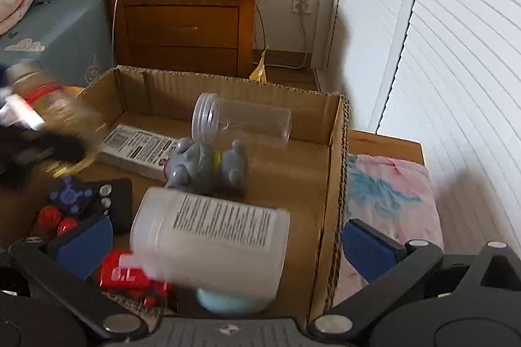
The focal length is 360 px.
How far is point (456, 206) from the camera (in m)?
0.43
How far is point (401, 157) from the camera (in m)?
0.37
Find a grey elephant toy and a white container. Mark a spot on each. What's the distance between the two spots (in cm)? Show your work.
Grey elephant toy: pixel (193, 170), depth ≈ 28.7 cm
White container: pixel (188, 239), depth ≈ 18.2 cm
Offset in the image plane ≈ 2.8 cm
Depth offset = 28.7 - 18.2 = 10.5 cm
Straight-line distance = √(offset in the image plane² + depth offset²) = √(2.8² + 10.5²) = 10.9 cm
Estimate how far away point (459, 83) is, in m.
0.43
